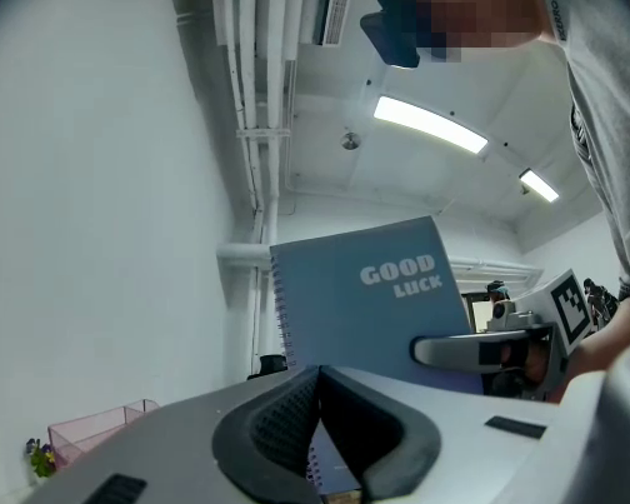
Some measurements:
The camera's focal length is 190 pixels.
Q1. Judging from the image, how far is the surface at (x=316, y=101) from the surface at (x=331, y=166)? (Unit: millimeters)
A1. Close to 776 millimeters.

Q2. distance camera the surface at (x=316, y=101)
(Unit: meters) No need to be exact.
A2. I'd say 1.48 meters.

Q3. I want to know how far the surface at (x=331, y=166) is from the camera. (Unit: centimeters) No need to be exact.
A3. The camera is 216 centimeters from the surface at (x=331, y=166).

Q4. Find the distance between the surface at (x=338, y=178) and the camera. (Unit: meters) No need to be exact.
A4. It's roughly 2.29 meters from the lens.

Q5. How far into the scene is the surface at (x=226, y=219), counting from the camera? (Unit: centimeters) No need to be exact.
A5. Maybe 167 centimeters.

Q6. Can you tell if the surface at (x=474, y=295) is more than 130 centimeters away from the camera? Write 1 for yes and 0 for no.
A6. 1

